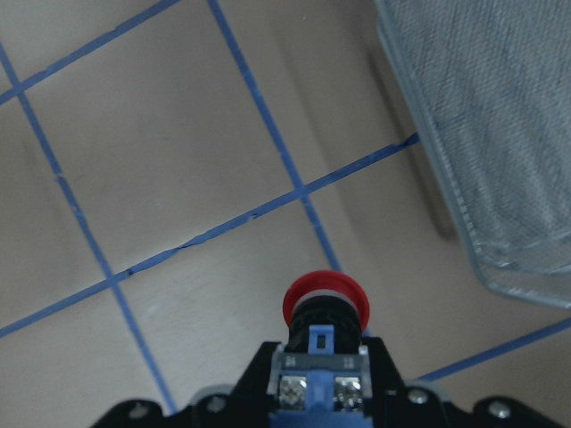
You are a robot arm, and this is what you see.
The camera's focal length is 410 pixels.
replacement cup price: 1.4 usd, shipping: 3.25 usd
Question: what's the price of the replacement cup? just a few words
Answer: 1.4 usd

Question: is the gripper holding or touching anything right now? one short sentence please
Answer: it doesn't seem to be holding anything.

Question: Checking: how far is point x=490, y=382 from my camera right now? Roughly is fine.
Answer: 17 inches

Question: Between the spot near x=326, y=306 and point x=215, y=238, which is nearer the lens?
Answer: The spot near x=326, y=306

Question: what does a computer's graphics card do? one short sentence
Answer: it renders the images that get shown on the screen.

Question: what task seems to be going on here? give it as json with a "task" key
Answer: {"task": "unclear, the robot's tool is just pointed at a light surface with blue lines"}

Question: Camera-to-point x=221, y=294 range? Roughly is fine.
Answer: 18 inches

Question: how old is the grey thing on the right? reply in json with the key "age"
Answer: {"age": "can't tell from the photo"}

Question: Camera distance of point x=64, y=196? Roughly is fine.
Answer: 18 inches

